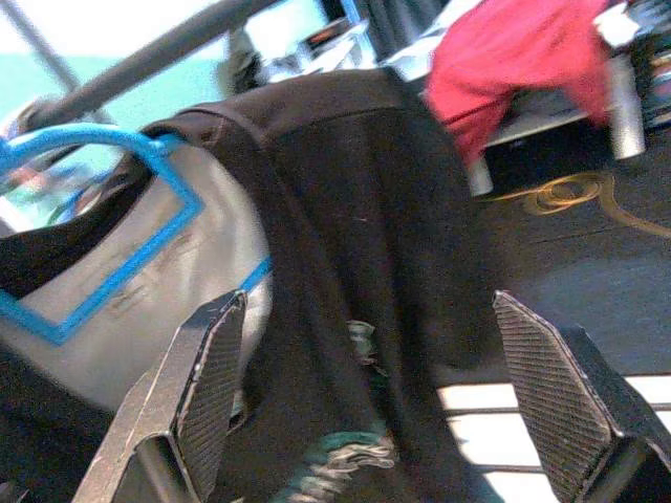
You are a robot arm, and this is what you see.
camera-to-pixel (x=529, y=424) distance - 9.3 cm.
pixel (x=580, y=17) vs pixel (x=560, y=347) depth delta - 87.0 cm.
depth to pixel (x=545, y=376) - 8.6 cm.
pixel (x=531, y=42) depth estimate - 99.8 cm.
